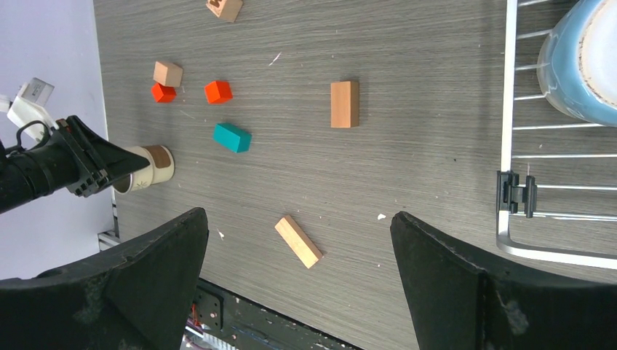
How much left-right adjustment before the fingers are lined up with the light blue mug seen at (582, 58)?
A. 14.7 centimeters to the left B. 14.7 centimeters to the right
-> B. 14.7 centimeters to the right
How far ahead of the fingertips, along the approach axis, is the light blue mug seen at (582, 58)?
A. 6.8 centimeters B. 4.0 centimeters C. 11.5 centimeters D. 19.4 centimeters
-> A. 6.8 centimeters
